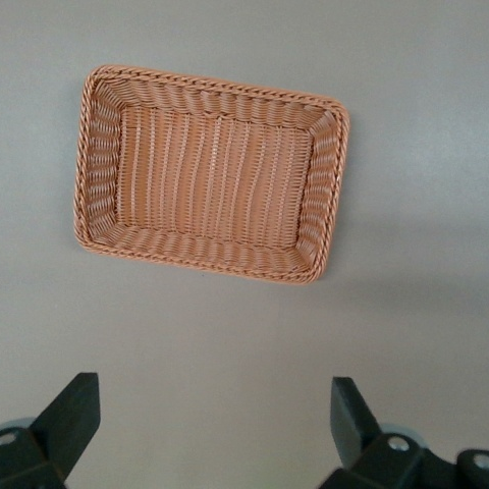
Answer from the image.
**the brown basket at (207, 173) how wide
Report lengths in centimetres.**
24.0 cm

